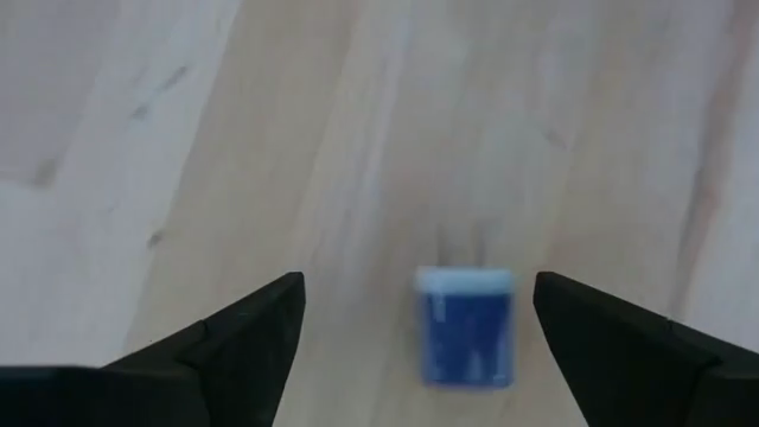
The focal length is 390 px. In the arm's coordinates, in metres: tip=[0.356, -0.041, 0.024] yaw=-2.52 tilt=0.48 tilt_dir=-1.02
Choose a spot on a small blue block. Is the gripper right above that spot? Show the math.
Small blue block: at (466, 329)
Where the gripper would land: (408, 281)
Error right in the picture ≈ 0.014 m
Error up in the picture ≈ -0.013 m
Picture right, in the arm's axes = (cos(yaw), sin(yaw)) = (cos(-2.52), sin(-2.52)) = (-0.813, -0.582)
Picture up, in the arm's axes = (-sin(yaw), cos(yaw)) = (0.582, -0.813)
Move = error right × picture right + error up × picture up = 0.014 × (-0.813, -0.582) + (-0.013) × (0.582, -0.813) = (-0.019, 0.002) m
New position = tip + move = (0.356, -0.041) + (-0.019, 0.002) = (0.337, -0.039) m
Length of the move = √((-0.019)² + 0.002²) = 0.019 m
Lined up (within 0.02 m)? 0.019 < 0.02, so yes
